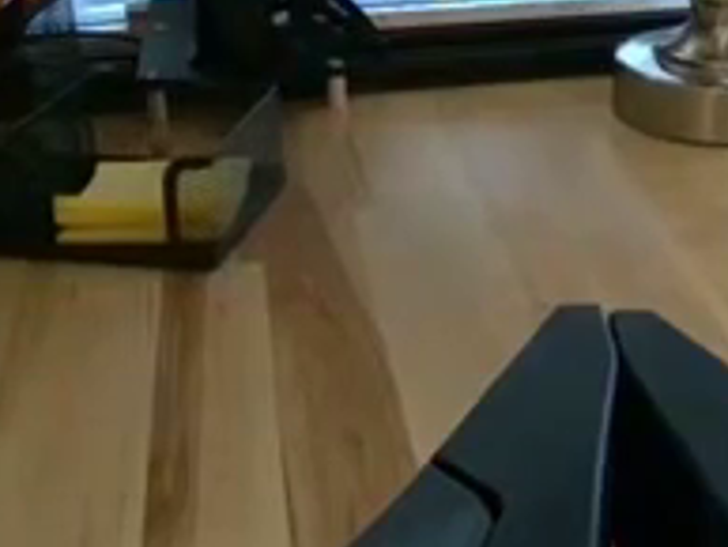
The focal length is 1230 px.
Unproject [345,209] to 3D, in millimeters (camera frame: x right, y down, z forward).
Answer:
(-7, -32, 602)

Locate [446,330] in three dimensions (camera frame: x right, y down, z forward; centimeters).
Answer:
(3.5, 2.2, 49.4)

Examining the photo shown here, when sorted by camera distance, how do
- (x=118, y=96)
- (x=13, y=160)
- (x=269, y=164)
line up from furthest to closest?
(x=118, y=96)
(x=269, y=164)
(x=13, y=160)

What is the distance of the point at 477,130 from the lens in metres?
0.687

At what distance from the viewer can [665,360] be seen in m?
0.092

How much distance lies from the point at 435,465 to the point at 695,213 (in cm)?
52.8

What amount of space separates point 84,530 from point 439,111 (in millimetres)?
388

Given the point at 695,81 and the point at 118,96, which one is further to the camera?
the point at 118,96

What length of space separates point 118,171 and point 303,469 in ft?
0.690

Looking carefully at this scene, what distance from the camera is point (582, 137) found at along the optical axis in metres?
0.668

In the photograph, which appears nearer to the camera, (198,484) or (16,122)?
(198,484)

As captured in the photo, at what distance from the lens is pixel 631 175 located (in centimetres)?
62.3

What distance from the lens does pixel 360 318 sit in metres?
0.507

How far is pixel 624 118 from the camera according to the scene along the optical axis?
691 mm

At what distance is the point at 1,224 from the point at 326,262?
0.484 feet

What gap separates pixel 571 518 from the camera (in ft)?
0.223

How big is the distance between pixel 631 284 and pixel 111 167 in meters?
0.241

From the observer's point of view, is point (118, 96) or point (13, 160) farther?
point (118, 96)

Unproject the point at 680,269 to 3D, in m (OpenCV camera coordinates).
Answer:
(0.140, -0.002, 0.529)

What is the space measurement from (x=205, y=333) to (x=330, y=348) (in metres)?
0.052

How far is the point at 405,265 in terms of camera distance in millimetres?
546

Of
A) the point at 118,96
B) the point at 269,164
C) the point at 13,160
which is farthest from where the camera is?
the point at 118,96

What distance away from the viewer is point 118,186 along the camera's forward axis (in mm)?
571
